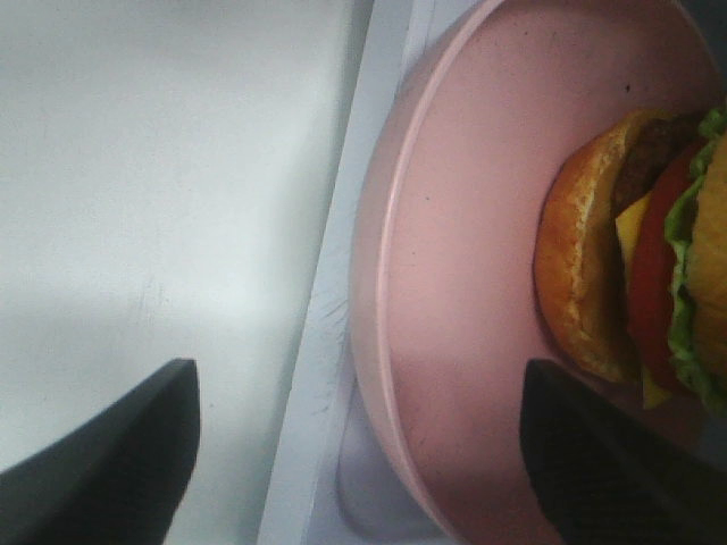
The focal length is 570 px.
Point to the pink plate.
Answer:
[478, 226]

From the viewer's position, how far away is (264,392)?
221 millimetres

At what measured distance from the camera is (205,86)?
198mm

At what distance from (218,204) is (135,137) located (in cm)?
3.5

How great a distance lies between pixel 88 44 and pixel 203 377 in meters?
0.117

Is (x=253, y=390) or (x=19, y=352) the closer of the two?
(x=19, y=352)

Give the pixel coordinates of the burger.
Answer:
(648, 273)

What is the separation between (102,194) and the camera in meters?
0.184

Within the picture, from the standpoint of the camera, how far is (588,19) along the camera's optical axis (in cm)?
21.1

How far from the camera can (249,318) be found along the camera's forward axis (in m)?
0.215

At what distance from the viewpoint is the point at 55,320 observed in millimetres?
179

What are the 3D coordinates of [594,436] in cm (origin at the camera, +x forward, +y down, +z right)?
(9.2, 3.0, 3.7)

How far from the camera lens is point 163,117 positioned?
0.629 ft

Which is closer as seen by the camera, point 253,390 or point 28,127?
point 28,127

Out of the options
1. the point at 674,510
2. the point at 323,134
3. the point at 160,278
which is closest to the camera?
the point at 674,510

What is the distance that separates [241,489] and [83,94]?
15.2 centimetres

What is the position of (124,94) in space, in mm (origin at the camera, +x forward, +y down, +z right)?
(184, -50, -77)

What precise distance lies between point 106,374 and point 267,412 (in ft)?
0.205

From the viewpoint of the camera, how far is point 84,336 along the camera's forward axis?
18.5 cm
